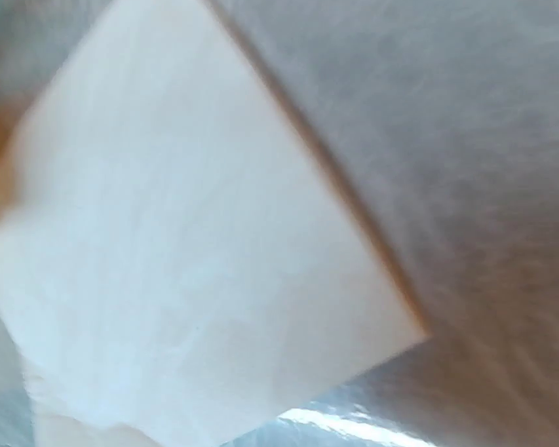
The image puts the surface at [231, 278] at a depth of 15 centimeters.
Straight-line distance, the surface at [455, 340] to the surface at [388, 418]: 3 centimeters.
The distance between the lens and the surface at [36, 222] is 20 centimeters.
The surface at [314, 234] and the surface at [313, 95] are 5 centimeters apart.
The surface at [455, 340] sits 11 centimeters from the camera.
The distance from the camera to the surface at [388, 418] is 12 centimeters.
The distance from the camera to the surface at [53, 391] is 20 centimeters.
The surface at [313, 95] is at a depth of 14 centimeters.
